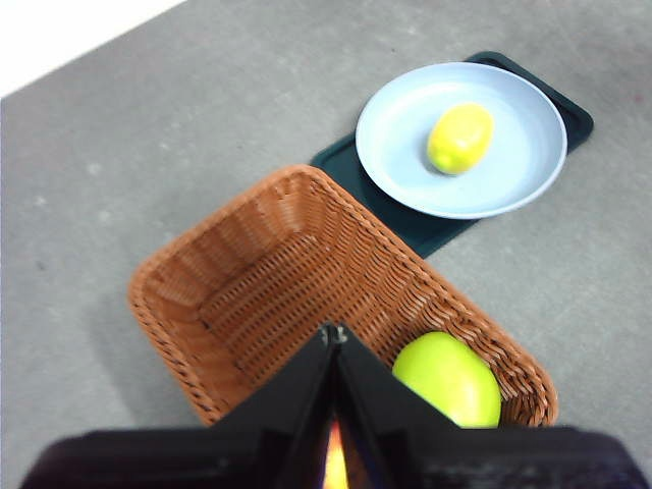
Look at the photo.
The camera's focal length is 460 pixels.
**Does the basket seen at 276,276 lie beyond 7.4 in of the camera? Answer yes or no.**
yes

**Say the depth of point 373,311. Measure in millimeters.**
398 mm from the camera.

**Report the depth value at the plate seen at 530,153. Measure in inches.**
Roughly 18.3 in.

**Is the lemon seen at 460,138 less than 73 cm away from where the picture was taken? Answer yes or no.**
yes

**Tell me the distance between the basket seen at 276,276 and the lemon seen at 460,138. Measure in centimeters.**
It comes to 21.3 cm.

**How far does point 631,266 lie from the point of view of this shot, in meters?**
It's about 0.407 m away.

